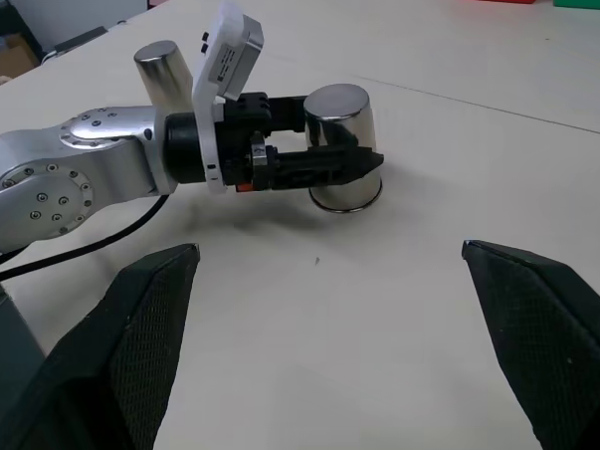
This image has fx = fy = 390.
> how far is the surface at [568, 286] from the surface at [222, 238] in real life
(A) 9.8 inches
(B) 27.4 inches
(C) 16.4 inches
(D) 45.8 inches
A
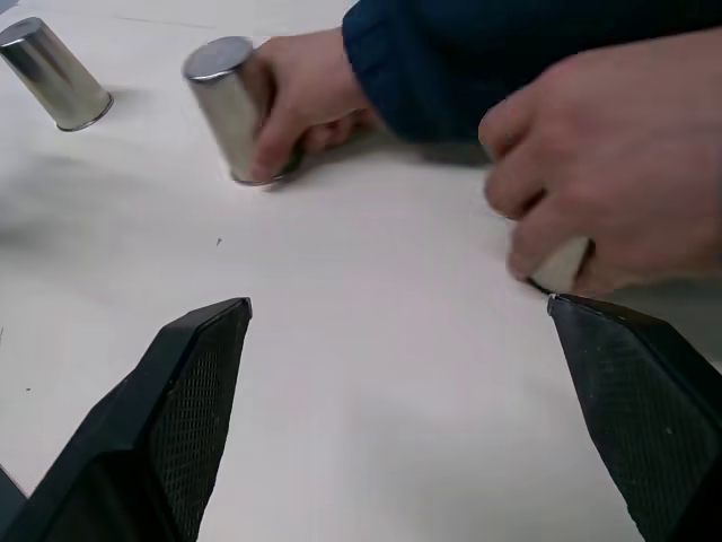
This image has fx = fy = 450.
> how far is the surface at [54, 35] from the surface at [274, 97] in real life
(A) 10.1 inches
(B) 18.1 inches
A
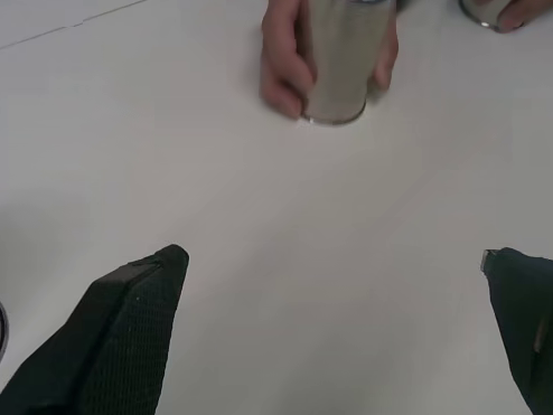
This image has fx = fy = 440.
> how far is the surface at [125, 352] from the surface at [430, 11] in real life
(A) 48.4 inches
(B) 14.8 inches
(C) 26.8 inches
B
